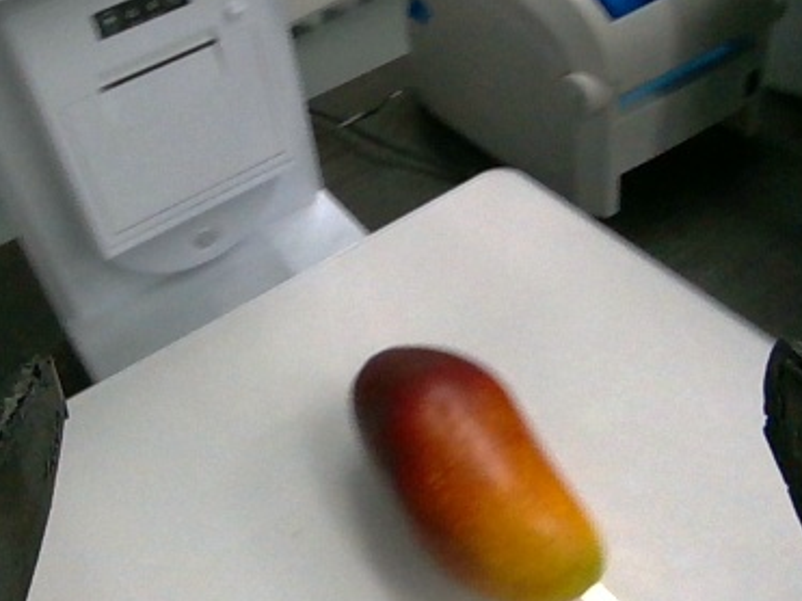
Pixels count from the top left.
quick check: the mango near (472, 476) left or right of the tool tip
That's right.

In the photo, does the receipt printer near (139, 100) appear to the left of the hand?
yep

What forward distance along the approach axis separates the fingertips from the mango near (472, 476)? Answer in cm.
13.8 cm more.

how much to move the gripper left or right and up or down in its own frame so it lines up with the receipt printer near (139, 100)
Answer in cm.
It's 10.2 cm left and 11.7 cm down.

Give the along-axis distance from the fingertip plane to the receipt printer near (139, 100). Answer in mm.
About 317 mm.

